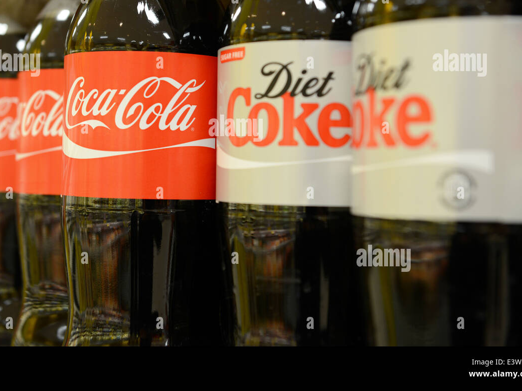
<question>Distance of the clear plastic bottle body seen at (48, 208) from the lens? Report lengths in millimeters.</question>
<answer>I'd estimate 758 millimeters.</answer>
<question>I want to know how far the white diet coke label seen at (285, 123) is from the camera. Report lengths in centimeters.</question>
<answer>Roughly 60.8 centimeters from the viewpoint.</answer>
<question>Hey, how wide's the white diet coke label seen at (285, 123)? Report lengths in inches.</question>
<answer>Maybe 3.7 inches.</answer>
